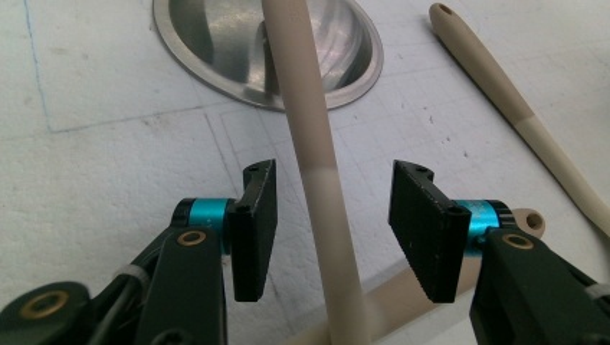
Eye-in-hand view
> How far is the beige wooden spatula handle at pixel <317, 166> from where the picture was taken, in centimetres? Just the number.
9.6
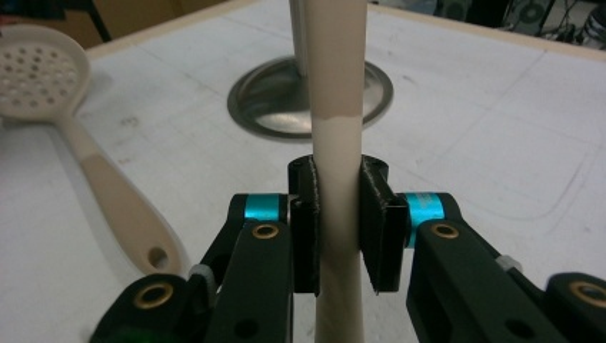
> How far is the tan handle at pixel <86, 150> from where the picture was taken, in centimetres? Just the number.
21.9
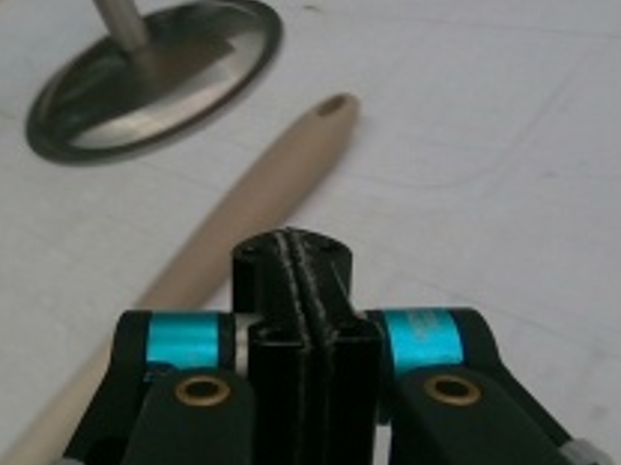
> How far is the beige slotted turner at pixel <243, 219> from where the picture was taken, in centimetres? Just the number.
22.1
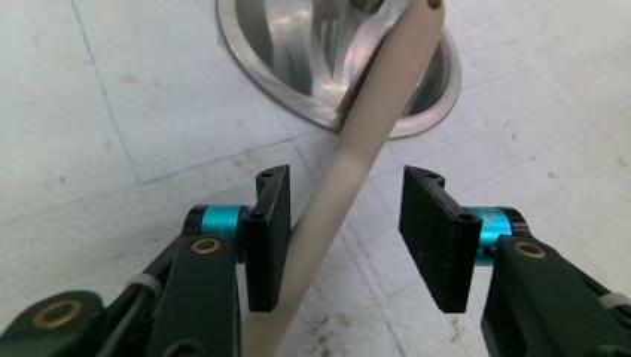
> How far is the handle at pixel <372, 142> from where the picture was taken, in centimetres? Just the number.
12.0
